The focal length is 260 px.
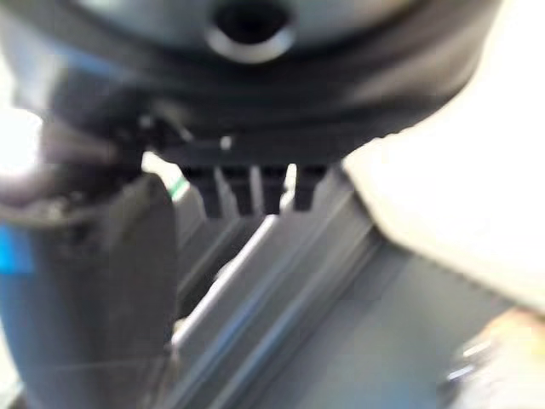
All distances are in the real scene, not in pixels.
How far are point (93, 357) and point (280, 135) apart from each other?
0.072 metres

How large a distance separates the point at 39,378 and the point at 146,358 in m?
0.025

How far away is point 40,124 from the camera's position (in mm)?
54

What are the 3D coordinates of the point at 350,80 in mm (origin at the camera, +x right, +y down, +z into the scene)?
(16, -28, 54)

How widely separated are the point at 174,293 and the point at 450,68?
95 millimetres

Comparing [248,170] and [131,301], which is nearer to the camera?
[131,301]

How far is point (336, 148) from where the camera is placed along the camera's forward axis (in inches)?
2.81

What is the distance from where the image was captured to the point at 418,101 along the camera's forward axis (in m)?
0.055

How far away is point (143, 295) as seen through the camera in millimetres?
71

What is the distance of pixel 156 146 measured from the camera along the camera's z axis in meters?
0.063

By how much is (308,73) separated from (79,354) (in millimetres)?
82

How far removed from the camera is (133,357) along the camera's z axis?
0.236ft

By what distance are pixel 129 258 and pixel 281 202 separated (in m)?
0.069

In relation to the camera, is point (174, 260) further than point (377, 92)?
Yes

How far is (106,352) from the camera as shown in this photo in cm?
6.4

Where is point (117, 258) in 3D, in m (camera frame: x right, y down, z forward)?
(-0.037, 0.011, 0.061)

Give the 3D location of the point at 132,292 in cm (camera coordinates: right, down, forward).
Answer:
(-3.6, 2.1, 6.7)

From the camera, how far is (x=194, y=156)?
7.0 cm

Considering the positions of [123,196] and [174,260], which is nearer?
[123,196]

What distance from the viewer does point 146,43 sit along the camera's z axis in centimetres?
4.5
